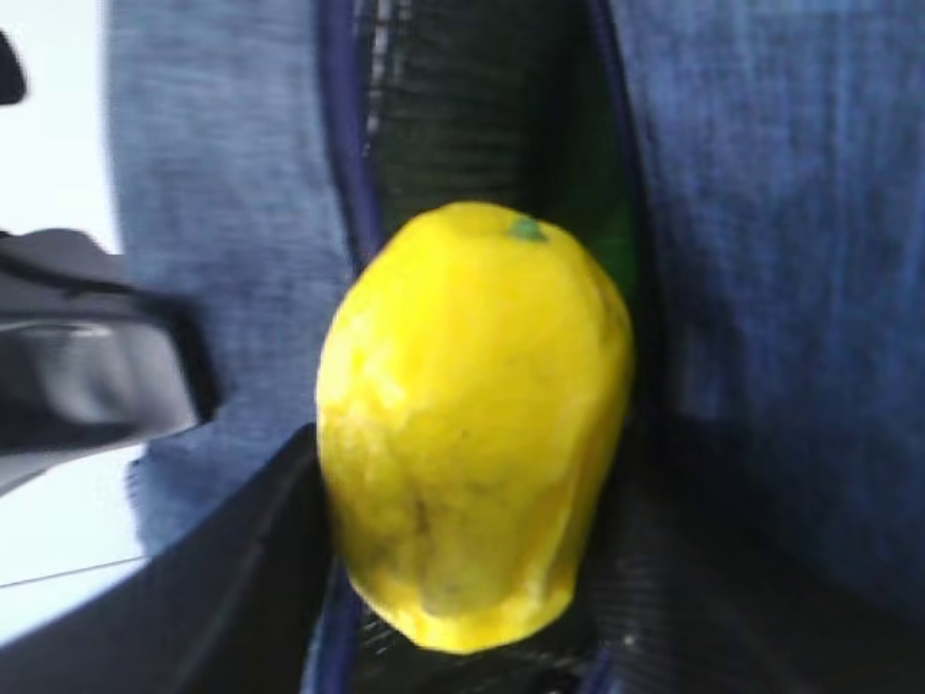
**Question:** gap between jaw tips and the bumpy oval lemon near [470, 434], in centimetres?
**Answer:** ~3.5 centimetres

